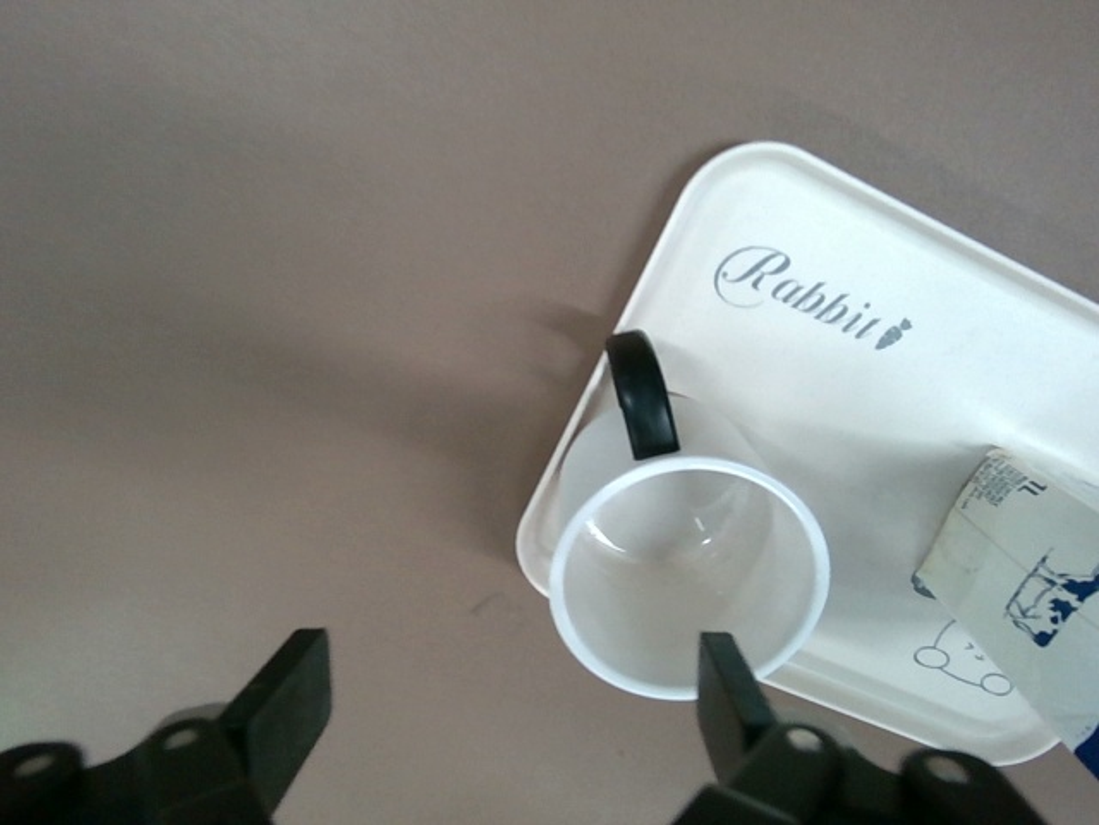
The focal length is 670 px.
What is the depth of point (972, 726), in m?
0.351
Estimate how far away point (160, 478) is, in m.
0.309
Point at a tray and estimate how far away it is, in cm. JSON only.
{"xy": [876, 348], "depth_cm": 28.5}
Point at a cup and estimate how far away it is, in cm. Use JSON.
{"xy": [684, 542], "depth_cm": 31.4}
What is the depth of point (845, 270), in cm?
27.4
